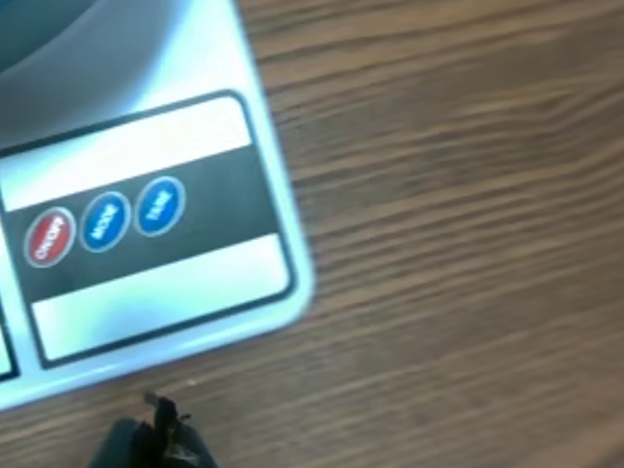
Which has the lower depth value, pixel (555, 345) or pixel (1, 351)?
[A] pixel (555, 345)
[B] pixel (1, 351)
B

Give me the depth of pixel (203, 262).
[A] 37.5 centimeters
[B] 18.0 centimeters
B

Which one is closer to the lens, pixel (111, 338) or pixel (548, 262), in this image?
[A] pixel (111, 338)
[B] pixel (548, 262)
A

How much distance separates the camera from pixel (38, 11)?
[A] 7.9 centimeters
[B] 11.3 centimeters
B

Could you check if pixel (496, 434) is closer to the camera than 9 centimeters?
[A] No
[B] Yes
A

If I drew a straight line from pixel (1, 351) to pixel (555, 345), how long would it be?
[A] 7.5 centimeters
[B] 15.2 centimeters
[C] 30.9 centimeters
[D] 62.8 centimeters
B

